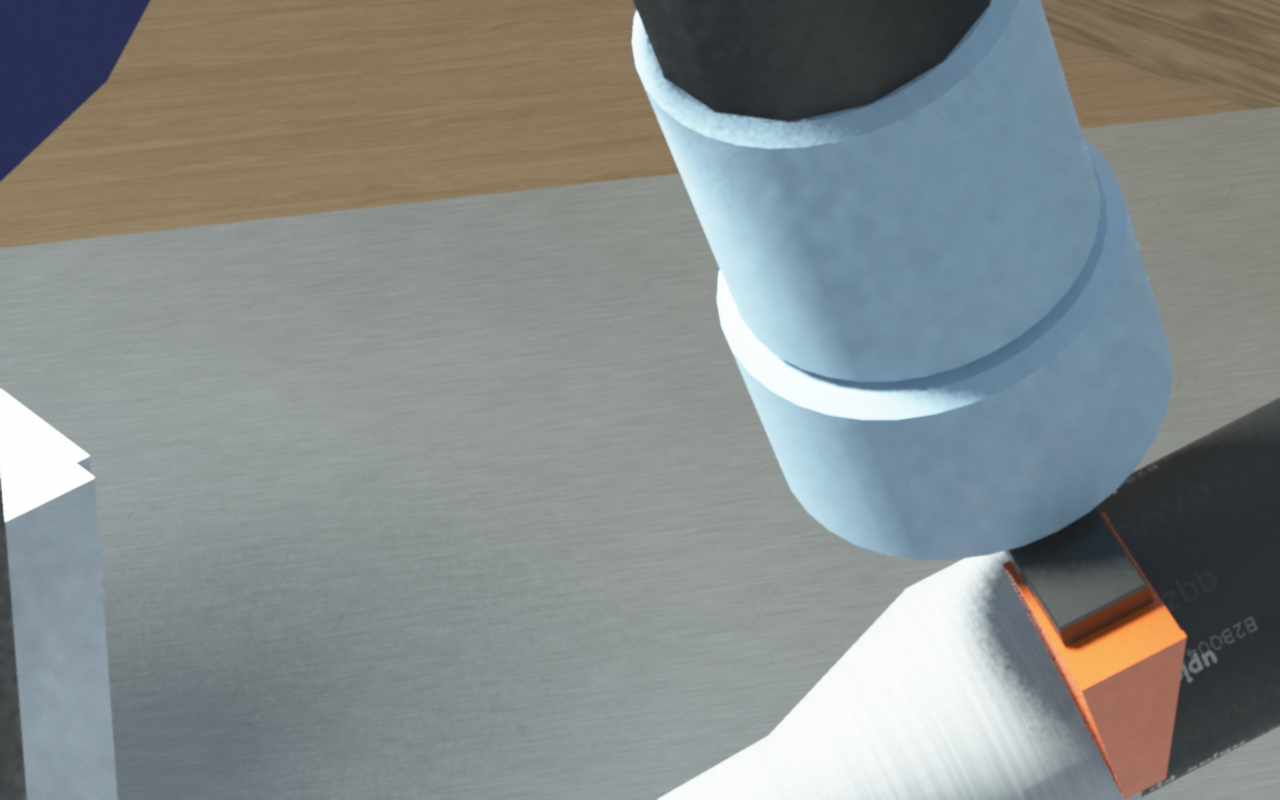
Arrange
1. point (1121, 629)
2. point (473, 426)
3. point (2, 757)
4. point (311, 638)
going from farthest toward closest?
point (473, 426), point (311, 638), point (1121, 629), point (2, 757)

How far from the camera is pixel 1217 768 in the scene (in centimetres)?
121.1

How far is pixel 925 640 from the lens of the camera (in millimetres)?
882

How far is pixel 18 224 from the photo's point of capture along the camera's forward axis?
300.3 cm

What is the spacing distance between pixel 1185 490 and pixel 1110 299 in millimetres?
105

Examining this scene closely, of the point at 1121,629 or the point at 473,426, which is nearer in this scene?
the point at 1121,629

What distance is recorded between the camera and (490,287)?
54.87 inches

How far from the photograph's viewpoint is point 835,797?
883mm

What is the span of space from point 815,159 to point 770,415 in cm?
8.2

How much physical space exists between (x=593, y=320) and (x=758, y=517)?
4.42 inches

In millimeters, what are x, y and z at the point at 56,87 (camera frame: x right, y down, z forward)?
(-45, -24, 340)

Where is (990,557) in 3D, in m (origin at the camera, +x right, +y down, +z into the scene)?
(0.071, 0.032, 0.894)

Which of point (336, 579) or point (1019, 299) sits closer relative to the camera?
point (1019, 299)

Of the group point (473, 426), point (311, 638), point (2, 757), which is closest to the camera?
point (2, 757)

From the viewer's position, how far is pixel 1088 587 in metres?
0.806

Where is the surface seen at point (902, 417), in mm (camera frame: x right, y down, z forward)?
(47, 3, 785)

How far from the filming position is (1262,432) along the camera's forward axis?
891 mm

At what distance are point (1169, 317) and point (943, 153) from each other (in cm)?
65.3

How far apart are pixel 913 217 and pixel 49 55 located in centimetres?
42.4

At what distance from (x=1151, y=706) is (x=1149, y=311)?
0.250 ft

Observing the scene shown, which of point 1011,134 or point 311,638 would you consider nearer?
point 1011,134

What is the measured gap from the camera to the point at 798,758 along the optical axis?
88.7 cm

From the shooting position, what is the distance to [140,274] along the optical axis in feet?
4.581
